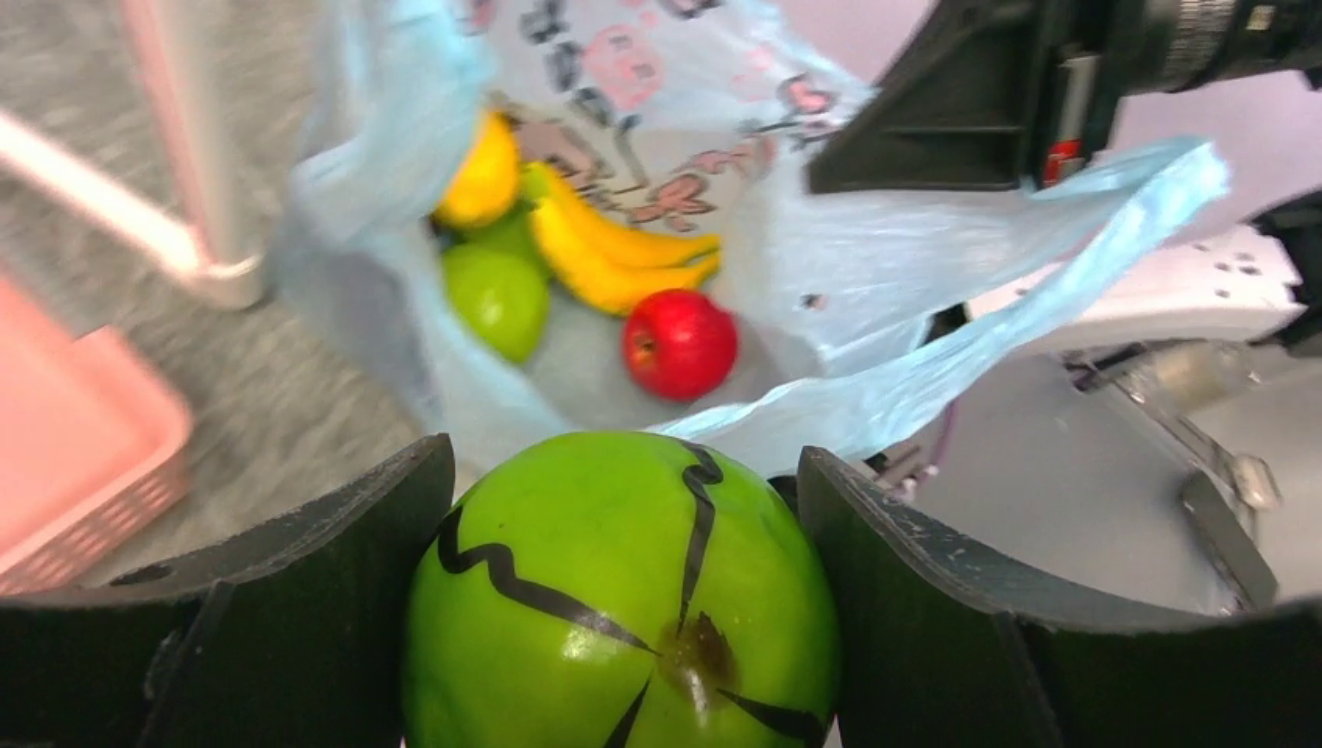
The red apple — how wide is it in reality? approx. 7.8 centimetres
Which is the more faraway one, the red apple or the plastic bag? the red apple
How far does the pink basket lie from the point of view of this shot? approx. 33.9 centimetres
